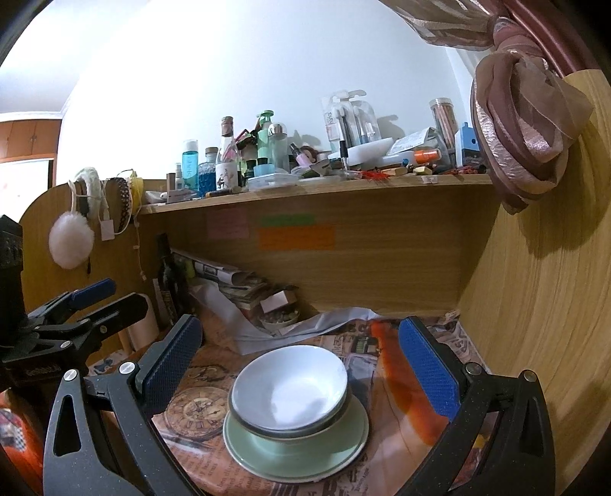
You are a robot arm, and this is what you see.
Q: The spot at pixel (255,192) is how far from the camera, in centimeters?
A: 36.5cm.
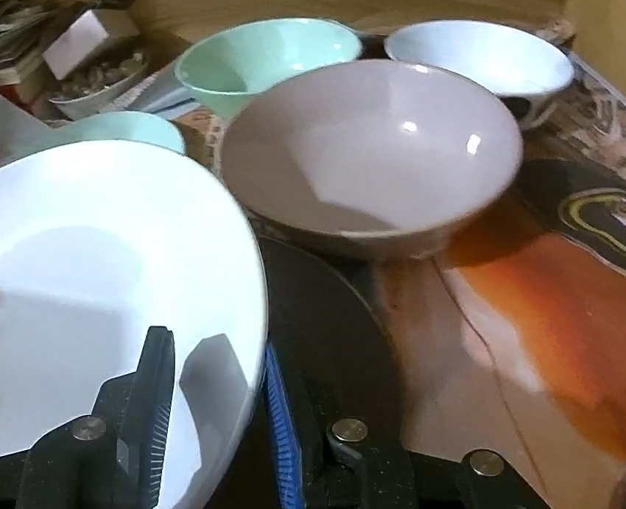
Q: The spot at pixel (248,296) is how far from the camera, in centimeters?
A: 12.2cm.
